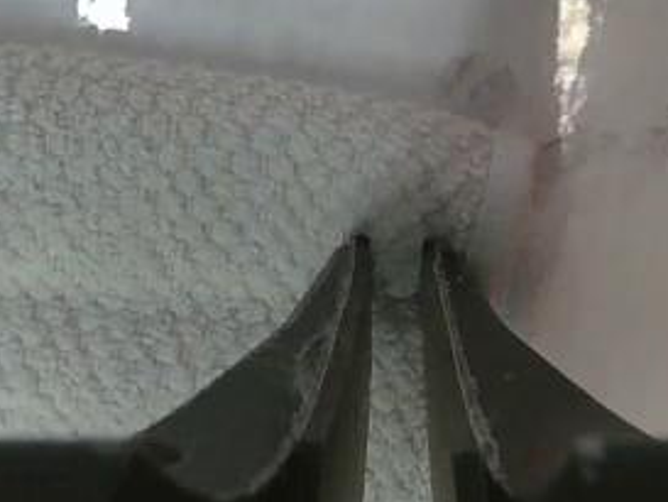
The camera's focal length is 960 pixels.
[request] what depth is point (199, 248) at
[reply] Approximately 15.4 cm.
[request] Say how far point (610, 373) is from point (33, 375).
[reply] It comes to 9.6 cm.
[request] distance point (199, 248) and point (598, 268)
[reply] 6.5 cm
